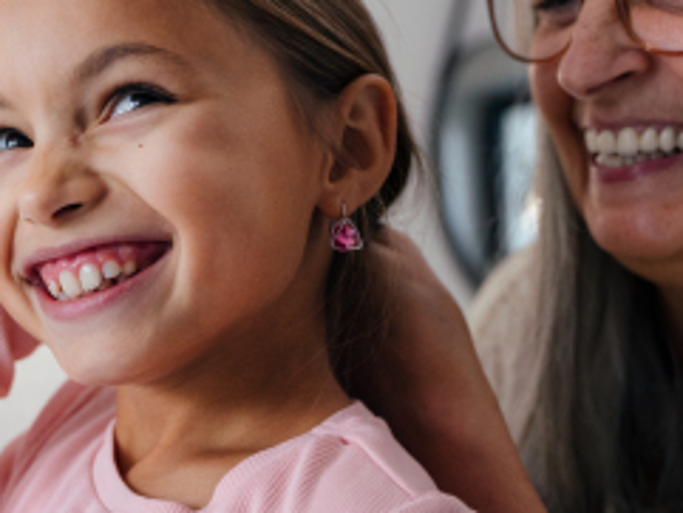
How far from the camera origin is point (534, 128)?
2.79ft

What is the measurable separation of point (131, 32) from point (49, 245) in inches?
3.5

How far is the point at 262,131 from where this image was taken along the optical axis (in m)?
0.47

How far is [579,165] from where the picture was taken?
80 cm

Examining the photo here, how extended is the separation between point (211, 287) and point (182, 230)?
0.08 feet

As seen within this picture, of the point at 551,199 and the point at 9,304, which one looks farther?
the point at 551,199

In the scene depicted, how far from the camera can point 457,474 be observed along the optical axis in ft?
1.91

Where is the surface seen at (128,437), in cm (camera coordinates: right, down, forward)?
(-10, 9, 54)

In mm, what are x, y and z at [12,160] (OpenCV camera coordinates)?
(-135, -39, 465)

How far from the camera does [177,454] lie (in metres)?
0.51

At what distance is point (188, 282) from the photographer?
439 mm

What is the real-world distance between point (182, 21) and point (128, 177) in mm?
68

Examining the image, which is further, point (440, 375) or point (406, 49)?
point (406, 49)

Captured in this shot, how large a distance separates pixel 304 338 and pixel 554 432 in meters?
0.35

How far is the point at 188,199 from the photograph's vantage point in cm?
44

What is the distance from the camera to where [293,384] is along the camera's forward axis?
1.70 ft

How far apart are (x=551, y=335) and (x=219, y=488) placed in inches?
17.1

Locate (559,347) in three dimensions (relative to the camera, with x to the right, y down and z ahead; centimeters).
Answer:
(16, 7, 85)

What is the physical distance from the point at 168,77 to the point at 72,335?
0.11 meters

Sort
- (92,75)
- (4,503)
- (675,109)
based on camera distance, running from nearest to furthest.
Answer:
(92,75)
(4,503)
(675,109)

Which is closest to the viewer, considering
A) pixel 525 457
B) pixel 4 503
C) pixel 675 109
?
pixel 4 503

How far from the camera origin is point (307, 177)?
1.63 feet

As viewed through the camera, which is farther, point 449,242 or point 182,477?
point 449,242
